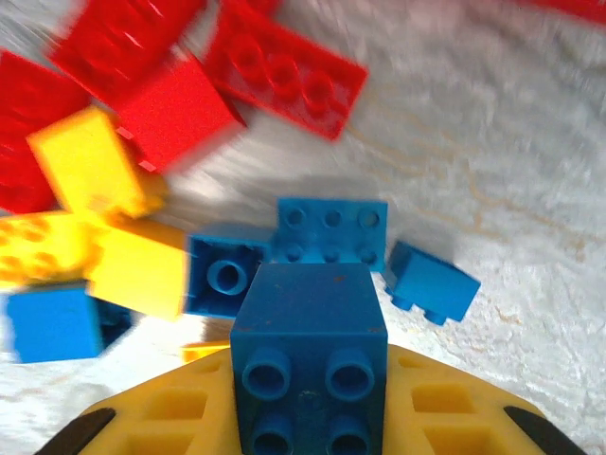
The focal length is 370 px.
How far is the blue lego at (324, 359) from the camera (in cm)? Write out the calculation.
Physical size ≈ 3.0 cm
Endpoints: (232, 359), (385, 359)
Apparent size = 385 - 232 = 153 px
Distance from the camera = focal length × physical size / apparent size = 370 × 3.0 / 153 = 7.3 cm
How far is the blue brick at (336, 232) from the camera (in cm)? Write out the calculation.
Physical size ≈ 4.7 cm
Endpoints: (278, 228), (386, 236)
Apparent size = √((386 - 278)² + (236 - 228)²) = 108 px
Distance from the camera = focal length × physical size / apparent size = 370 × 4.7 / 108 = 16.1 cm
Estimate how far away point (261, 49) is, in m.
0.148
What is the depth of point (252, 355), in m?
0.072
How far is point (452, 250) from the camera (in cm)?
18.0
